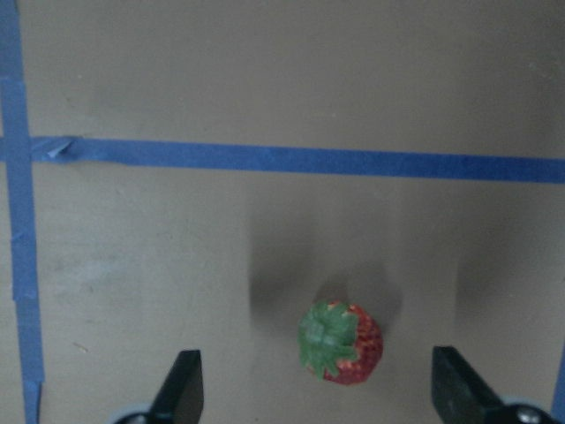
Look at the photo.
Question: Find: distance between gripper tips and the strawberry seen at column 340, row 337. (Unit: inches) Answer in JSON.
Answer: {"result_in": 0.7}

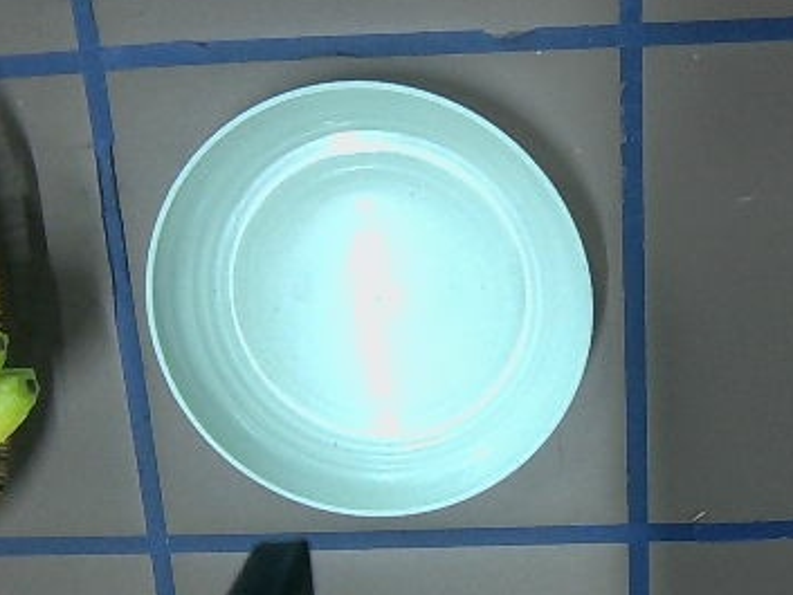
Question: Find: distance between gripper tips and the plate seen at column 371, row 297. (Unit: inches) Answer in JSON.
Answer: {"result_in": 13.3}

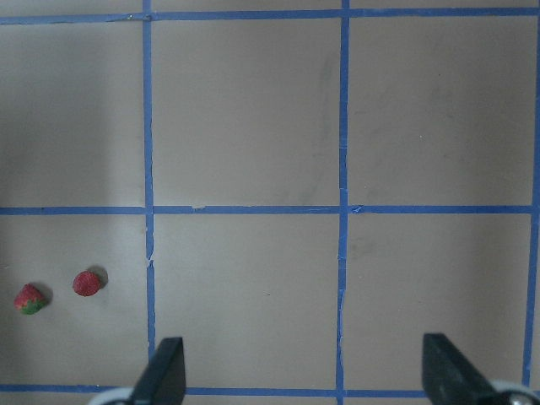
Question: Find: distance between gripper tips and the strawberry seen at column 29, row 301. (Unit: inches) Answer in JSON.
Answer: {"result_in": 17.6}

